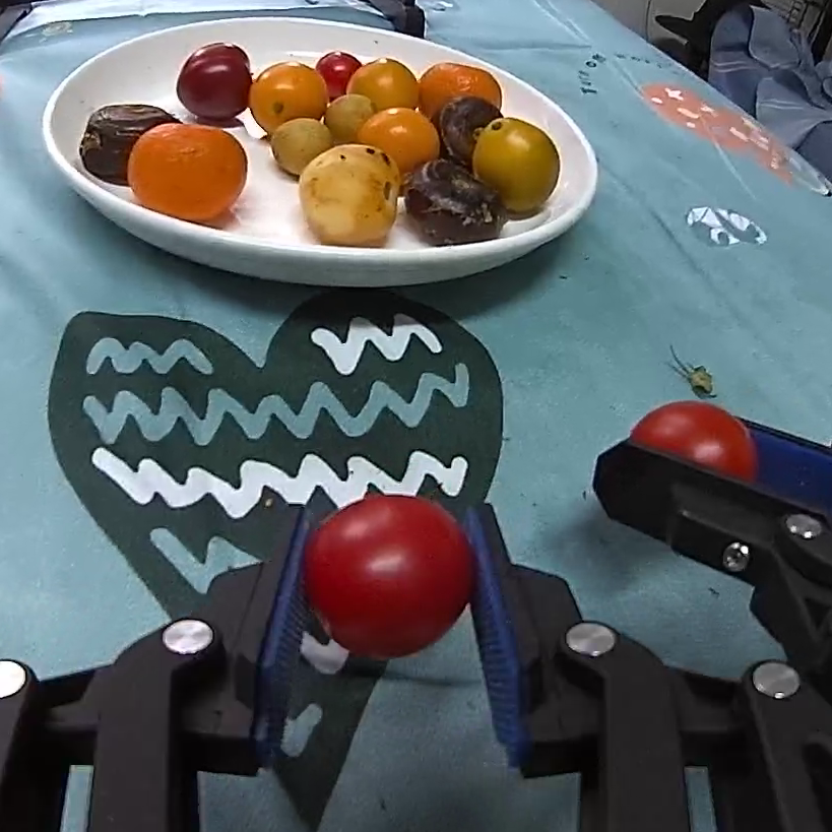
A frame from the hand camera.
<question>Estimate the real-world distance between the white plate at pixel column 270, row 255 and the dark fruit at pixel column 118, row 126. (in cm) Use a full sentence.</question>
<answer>Going straight from the white plate at pixel column 270, row 255 to the dark fruit at pixel column 118, row 126 covers 10.6 cm.</answer>
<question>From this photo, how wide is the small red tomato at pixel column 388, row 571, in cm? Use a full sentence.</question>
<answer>To grasp the small red tomato at pixel column 388, row 571, the gripper must open about 2.9 cm.</answer>
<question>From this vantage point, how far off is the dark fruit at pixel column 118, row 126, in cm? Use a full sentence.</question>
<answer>In this image, the depth of the dark fruit at pixel column 118, row 126 is roughly 22.4 cm.</answer>
